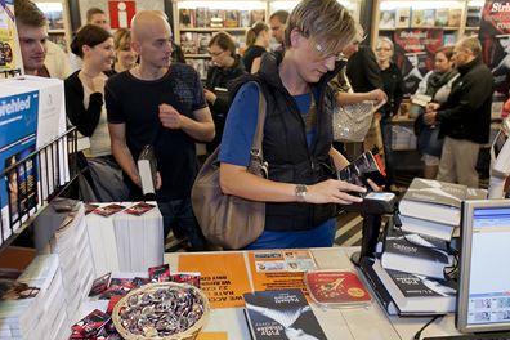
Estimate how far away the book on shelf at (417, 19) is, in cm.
542.2
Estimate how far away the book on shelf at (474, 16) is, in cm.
549.6
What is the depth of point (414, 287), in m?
1.166
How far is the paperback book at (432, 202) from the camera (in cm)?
122.8
